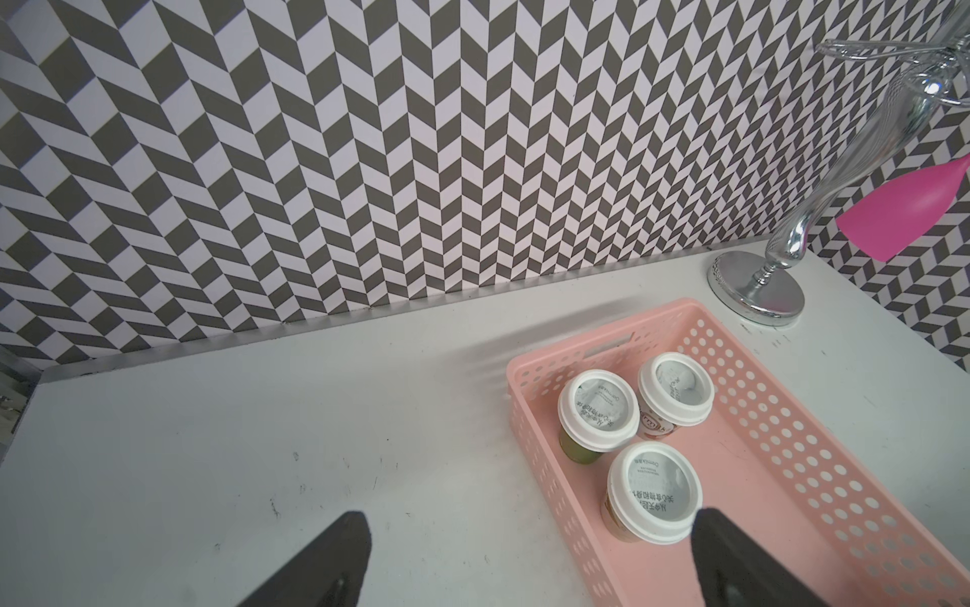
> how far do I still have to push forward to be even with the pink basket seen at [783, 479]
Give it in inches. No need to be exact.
About 7 in, forward only.
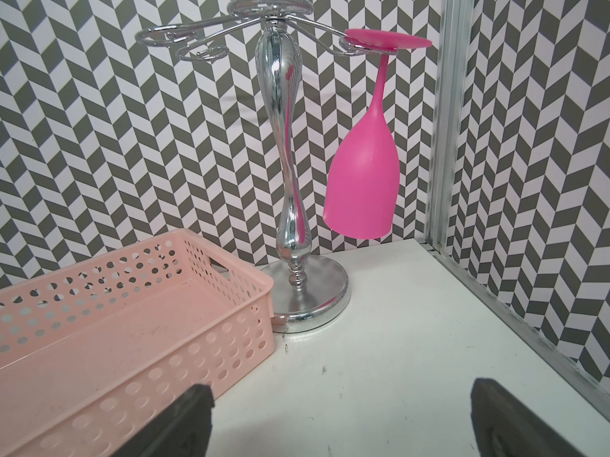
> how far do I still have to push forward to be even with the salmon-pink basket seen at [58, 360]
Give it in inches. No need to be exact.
About 6 in, forward only.
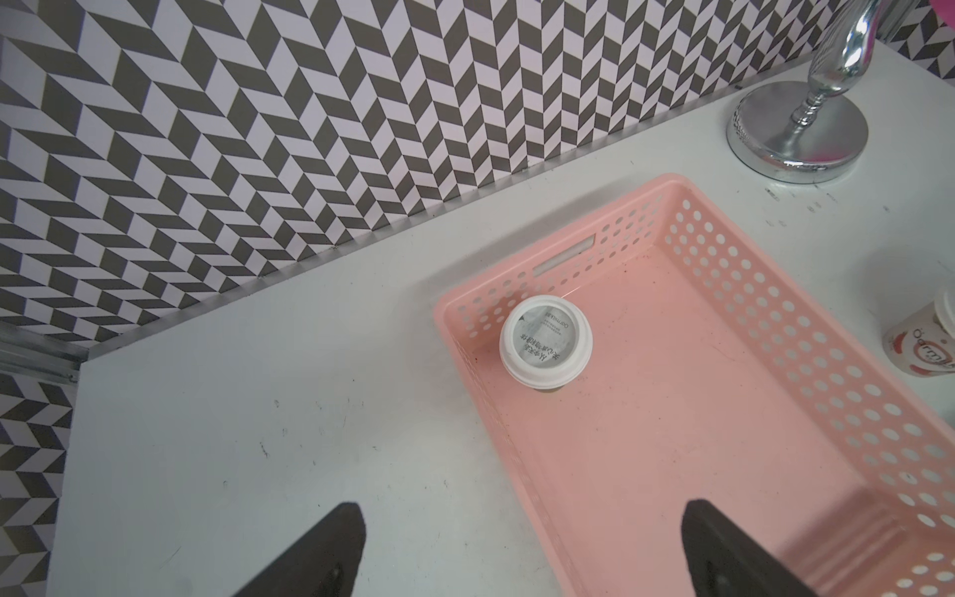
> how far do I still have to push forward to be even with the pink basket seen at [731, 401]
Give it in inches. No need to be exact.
About 7 in, forward only.
